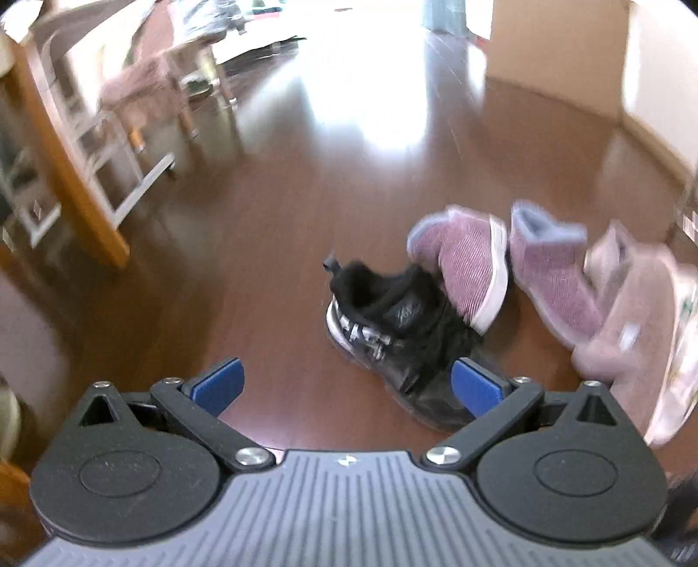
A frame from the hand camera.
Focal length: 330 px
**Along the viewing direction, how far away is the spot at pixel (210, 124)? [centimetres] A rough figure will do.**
~118cm

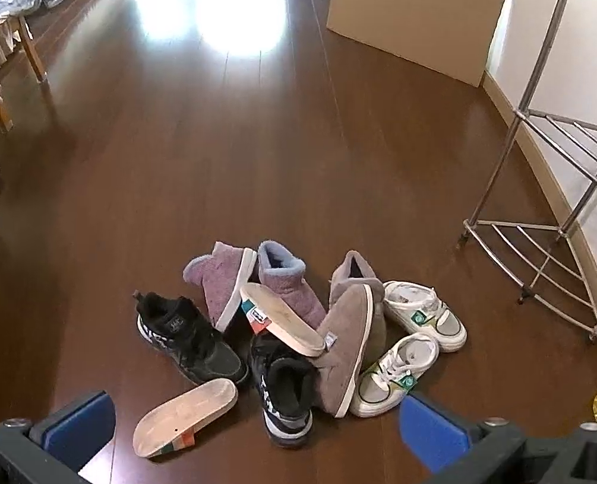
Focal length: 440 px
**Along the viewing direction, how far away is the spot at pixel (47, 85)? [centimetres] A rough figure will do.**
~163cm

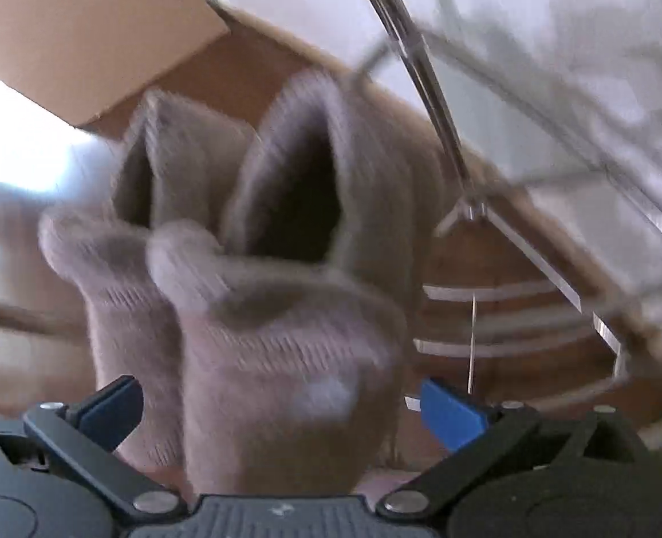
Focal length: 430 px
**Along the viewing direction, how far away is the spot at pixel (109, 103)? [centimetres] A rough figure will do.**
~121cm

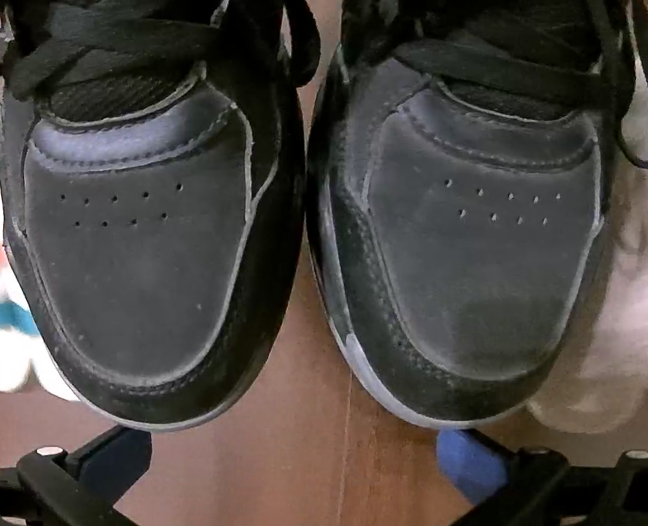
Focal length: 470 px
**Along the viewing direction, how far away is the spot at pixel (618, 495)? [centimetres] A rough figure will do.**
~7cm

